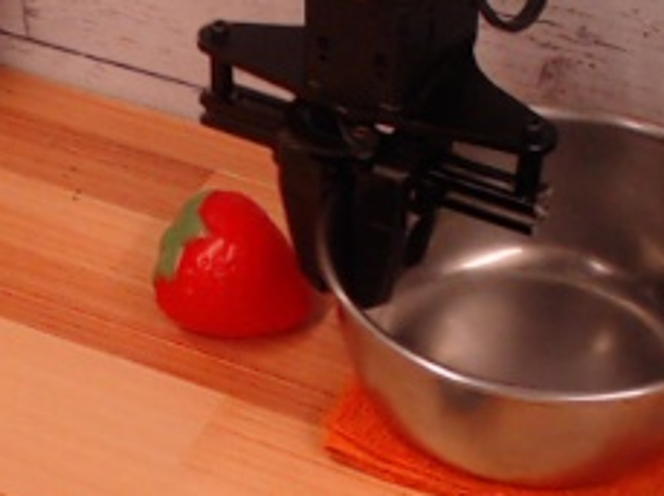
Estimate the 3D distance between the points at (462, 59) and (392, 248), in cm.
5.3
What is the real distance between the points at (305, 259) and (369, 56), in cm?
7.4
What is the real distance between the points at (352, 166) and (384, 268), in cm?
2.9
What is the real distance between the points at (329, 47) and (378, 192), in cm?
4.1
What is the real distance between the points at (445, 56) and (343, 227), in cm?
6.4
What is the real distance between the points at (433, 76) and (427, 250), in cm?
5.9
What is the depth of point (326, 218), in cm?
48.9
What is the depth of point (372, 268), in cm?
48.3
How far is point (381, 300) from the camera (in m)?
0.491
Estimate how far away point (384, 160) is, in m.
0.464
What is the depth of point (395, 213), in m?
0.464
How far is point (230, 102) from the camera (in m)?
0.484
